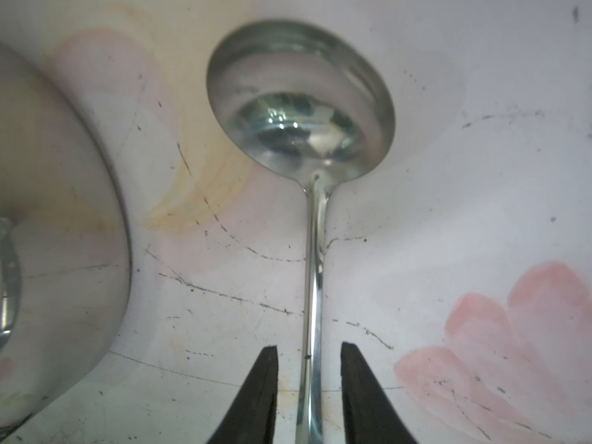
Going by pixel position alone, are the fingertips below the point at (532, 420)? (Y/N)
N
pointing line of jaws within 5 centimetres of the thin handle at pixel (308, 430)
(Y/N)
N
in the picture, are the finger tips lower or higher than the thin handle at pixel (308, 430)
higher
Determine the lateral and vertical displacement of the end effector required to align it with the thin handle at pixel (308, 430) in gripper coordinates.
right 0.1 centimetres, down 10.1 centimetres
